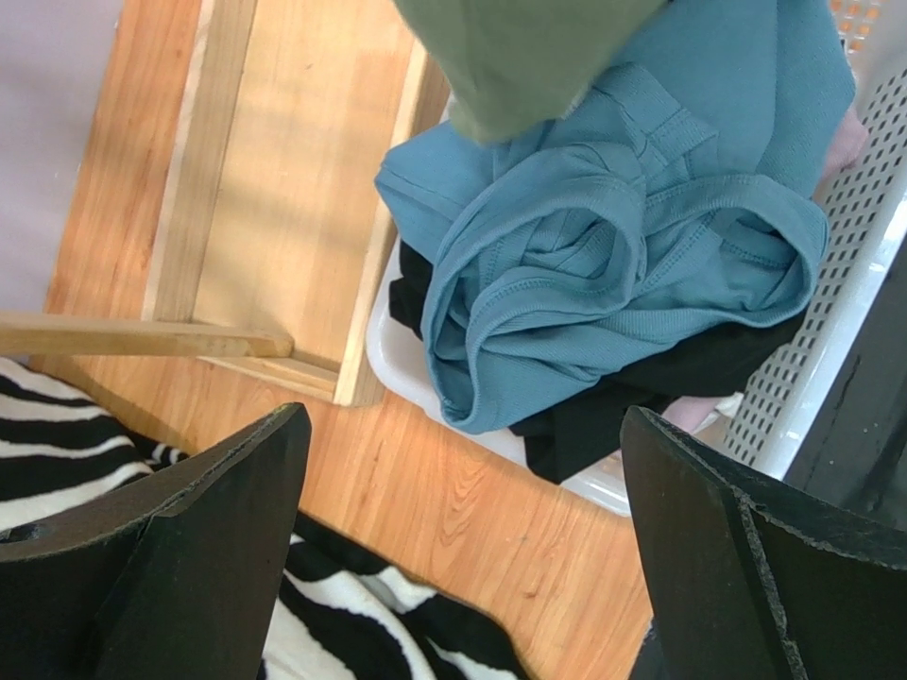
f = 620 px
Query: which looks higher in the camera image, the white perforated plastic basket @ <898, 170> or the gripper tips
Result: The white perforated plastic basket @ <898, 170>
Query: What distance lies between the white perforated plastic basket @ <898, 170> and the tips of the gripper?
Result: About 29.9 cm
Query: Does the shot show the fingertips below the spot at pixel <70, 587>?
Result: No
